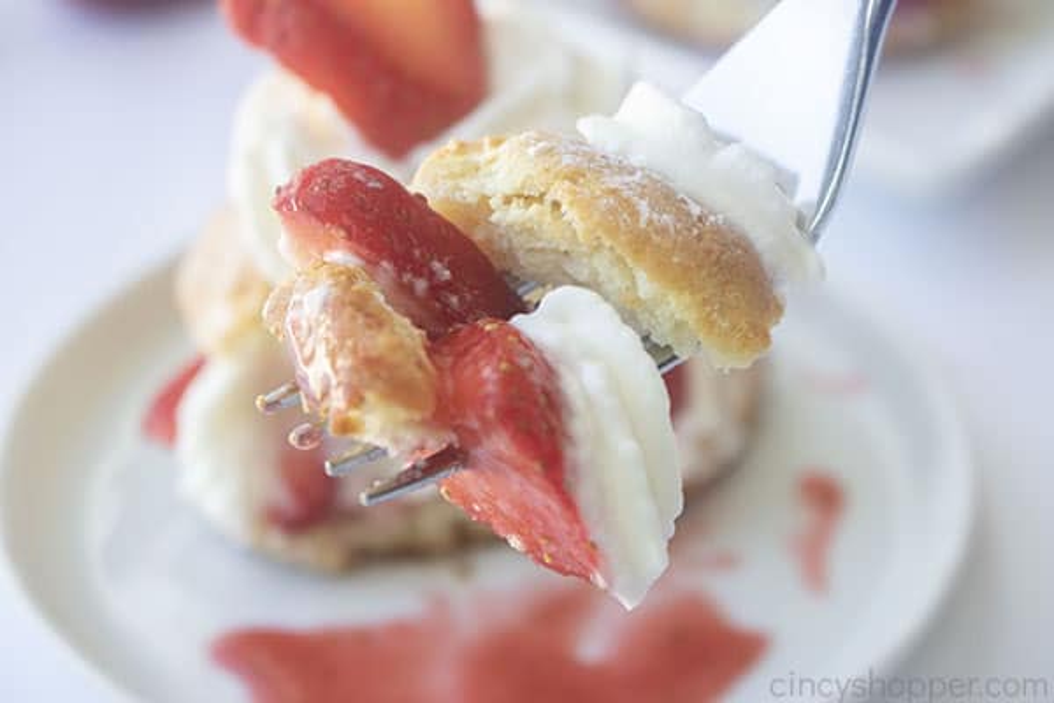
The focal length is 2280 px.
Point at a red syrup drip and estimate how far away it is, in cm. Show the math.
Location: (817, 526)
Edges: (812, 591), (822, 473)
Size in the image = sqrt((822 - 812)^2 + (591 - 473)^2) = 118 px
Physical size ≈ 2.0 cm
Distance from the camera = focal length * physical size / size in the image = 2280 * 2.0 / 118 = 38.6 cm
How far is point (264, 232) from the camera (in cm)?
36.6
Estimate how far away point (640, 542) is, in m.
0.26
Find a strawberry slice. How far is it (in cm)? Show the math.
Location: (512, 445)
Edges: (469, 326), (557, 572)
Size in the image = sqrt((557 - 469)^2 + (572 - 326)^2) = 261 px
Physical size ≈ 2.9 cm
Distance from the camera = focal length * physical size / size in the image = 2280 * 2.9 / 261 = 25.3 cm
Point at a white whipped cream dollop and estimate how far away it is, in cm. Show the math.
Location: (613, 434)
Edges: (575, 287), (645, 593)
Size in the image = sqrt((645 - 575)^2 + (593 - 287)^2) = 314 px
Physical size ≈ 3.6 cm
Distance from the camera = focal length * physical size / size in the image = 2280 * 3.6 / 314 = 26.1 cm
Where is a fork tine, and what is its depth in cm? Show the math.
Location: (415, 477)
Edges: (359, 501), (462, 454)
Size in the image = sqrt((462 - 359)^2 + (501 - 454)^2) = 113 px
Physical size ≈ 1.3 cm
Distance from the camera = focal length * physical size / size in the image = 2280 * 1.3 / 113 = 26.2 cm
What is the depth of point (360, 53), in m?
0.36
